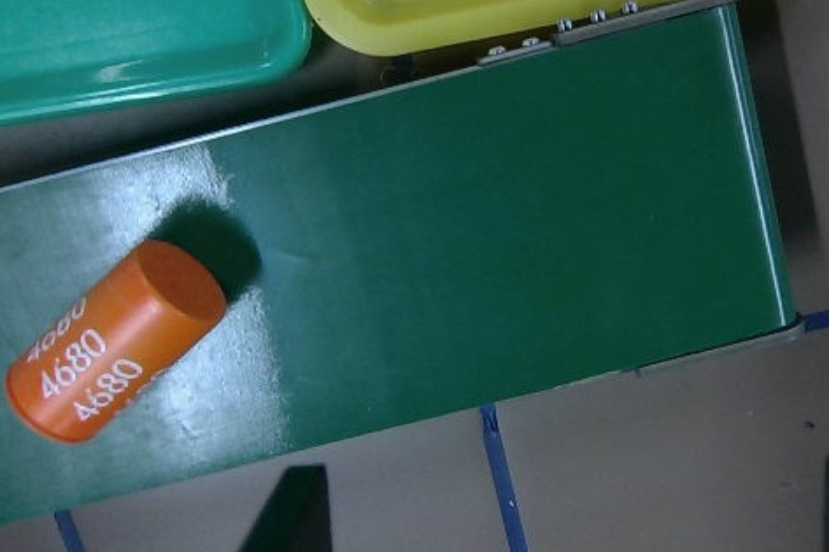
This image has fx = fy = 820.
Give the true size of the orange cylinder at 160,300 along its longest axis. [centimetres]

~9.8 centimetres

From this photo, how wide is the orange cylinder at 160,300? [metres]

~0.044 metres

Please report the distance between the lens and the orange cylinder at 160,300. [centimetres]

~33.1 centimetres

